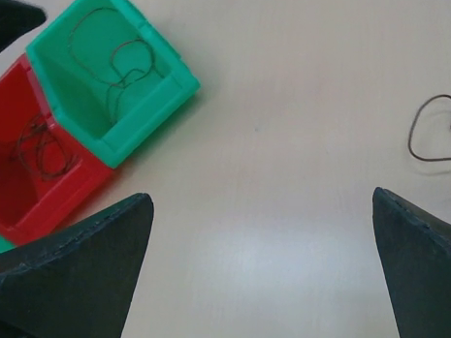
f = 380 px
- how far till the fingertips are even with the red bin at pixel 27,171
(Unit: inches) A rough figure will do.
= 8
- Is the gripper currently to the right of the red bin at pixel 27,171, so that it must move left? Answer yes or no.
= yes
